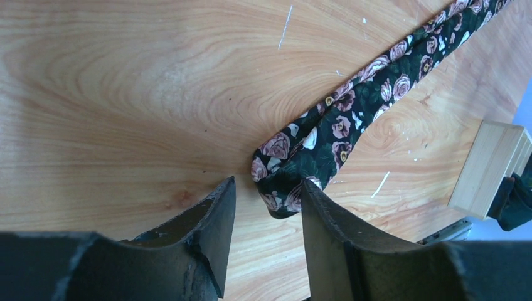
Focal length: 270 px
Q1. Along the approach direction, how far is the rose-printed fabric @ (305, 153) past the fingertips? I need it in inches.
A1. Roughly 0.7 inches ahead of the tips.

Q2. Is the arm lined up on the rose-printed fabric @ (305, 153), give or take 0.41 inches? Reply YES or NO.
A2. NO.

